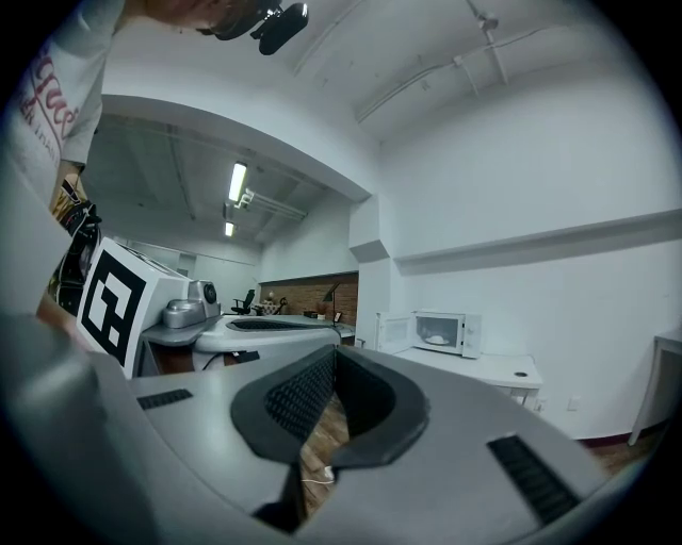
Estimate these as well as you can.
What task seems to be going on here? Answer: Someone seems to be using a hand-held gripper for a task that may involve the open microwave.
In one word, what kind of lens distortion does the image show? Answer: Fisheye
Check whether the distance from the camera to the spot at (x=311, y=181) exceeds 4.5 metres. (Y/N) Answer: N
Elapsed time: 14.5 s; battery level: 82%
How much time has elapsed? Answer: The elapsed time is 14.5 s.
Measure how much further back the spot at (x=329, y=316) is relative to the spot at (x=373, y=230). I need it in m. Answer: The gap is 0.74 metres.
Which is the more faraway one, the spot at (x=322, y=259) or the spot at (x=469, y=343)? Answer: It would be the spot at (x=322, y=259).
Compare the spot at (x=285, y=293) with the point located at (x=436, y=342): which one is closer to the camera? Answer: Going with the point located at (x=436, y=342).
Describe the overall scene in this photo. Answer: A wide, round fisheye view shows a white-walled indoor room with a grey gripper filling the foreground. A white microwave with its door open sits on a white table, and a silver appliance stands on a counter to the left. A person in a light T-shirt is partly visible at the left edge, next to a white box with a black square marker pattern.
